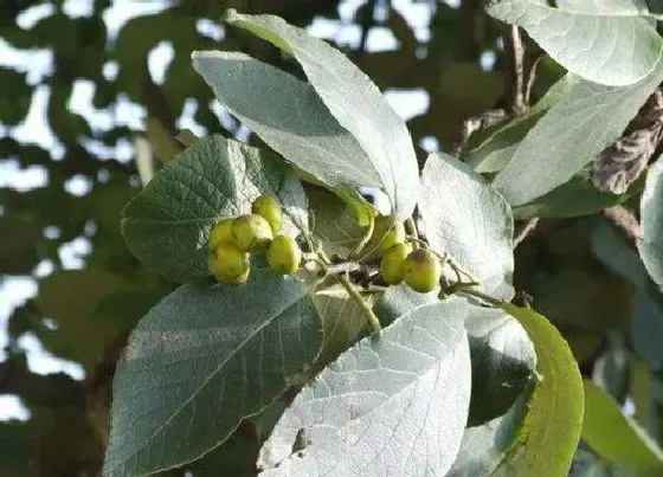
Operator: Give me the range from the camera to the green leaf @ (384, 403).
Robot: Roughly 17.2 inches
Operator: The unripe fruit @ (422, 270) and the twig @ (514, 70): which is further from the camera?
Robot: The twig
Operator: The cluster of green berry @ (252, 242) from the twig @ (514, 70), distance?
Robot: Roughly 8.2 inches
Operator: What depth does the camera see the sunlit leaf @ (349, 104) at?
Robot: Roughly 18.3 inches
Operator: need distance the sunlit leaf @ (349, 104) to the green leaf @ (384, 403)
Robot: Roughly 3.5 inches
